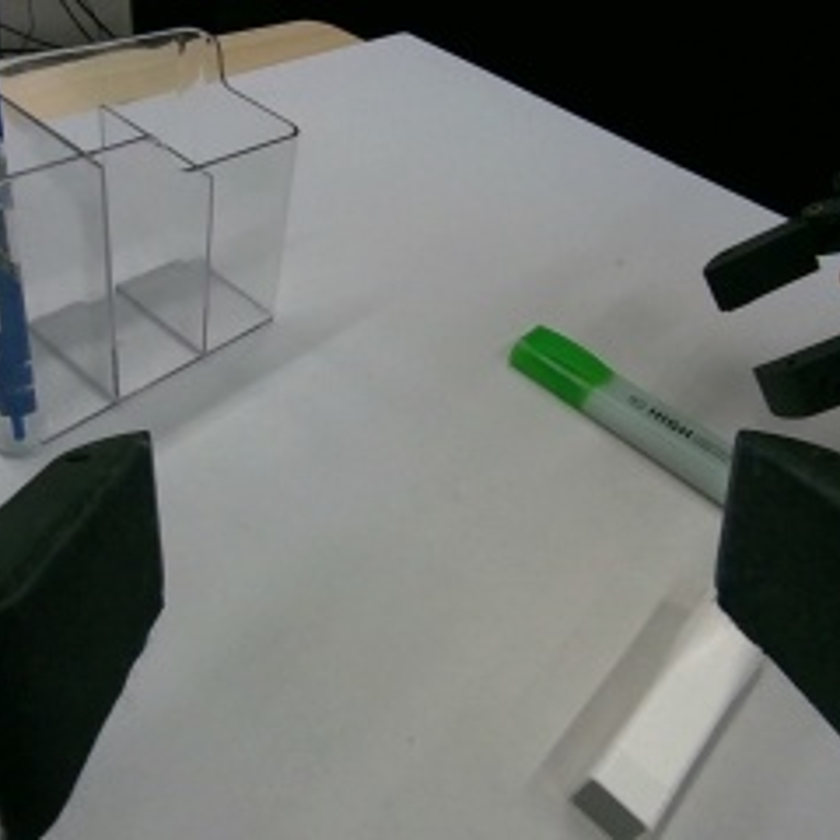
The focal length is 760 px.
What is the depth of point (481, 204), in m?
0.437
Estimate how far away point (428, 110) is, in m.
0.514
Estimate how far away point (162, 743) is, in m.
0.199
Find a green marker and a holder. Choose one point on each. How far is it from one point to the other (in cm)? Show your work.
Green marker: at (568, 372), depth ≈ 32.1 cm
Holder: at (138, 197), depth ≈ 22.7 cm
Difference across the image ≈ 15.9 cm
Depth difference = 32.1 - 22.7 = 9.4 cm
Straight-line distance = √(difference across the image² + depth difference²) = √(15.9² + 9.4²) = 18.5 cm
